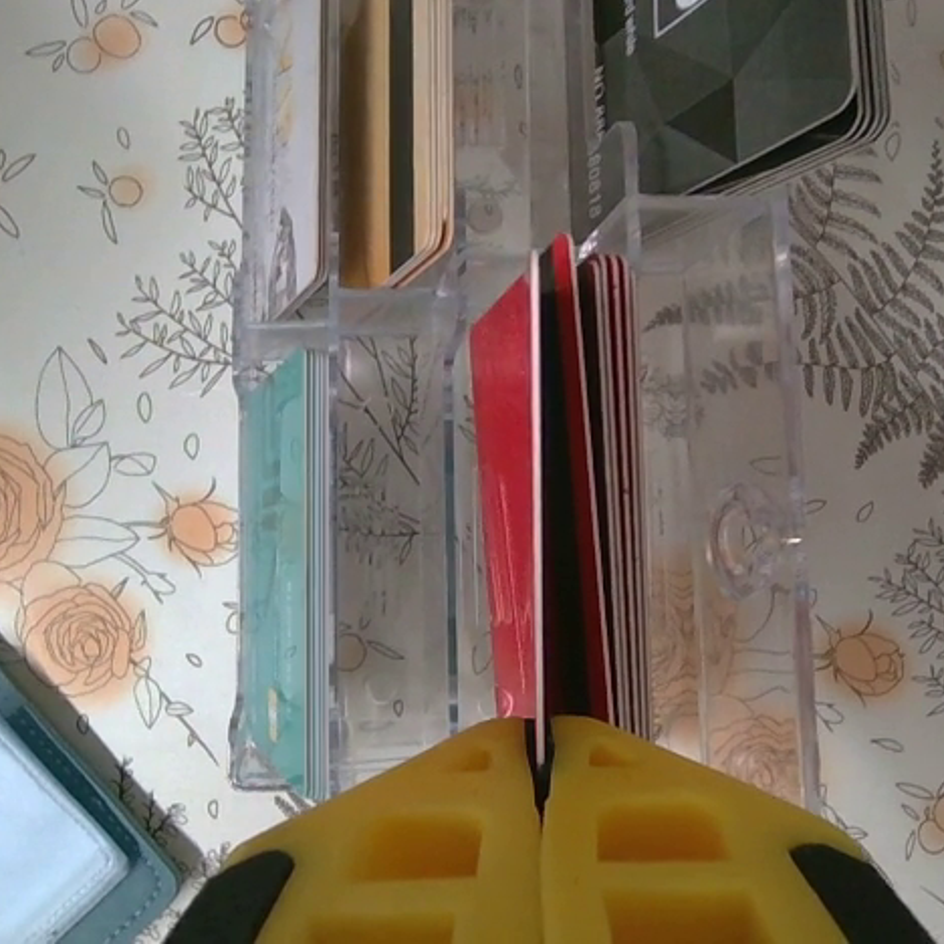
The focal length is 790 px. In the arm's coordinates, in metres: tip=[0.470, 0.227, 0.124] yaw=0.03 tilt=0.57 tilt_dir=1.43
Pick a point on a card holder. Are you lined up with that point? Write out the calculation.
Card holder: at (9, 848)
Where the gripper would land: (489, 654)
Gap right in the picture: about -0.109 m
Gap up in the picture: about -0.039 m
Picture right, in the arm's axes = (cos(yaw), sin(yaw)) = (cos(0.03), sin(0.03)) = (1.000, 0.030)
Picture up, in the arm's axes = (-sin(yaw), cos(yaw)) = (-0.030, 1.000)
Move = gap right * picture right + gap up * picture up = -0.109 * (1.000, 0.030) + (-0.039) * (-0.030, 1.000) = (-0.108, -0.042) m
Goal = tip + move = (0.470, 0.227) + (-0.108, -0.042) = (0.362, 0.185) m
Distance to move = sqrt((-0.108)^2 + (-0.042)^2) = 0.116 m
Lined up (within 0.02 m)? 0.116 >= 0.02, so no
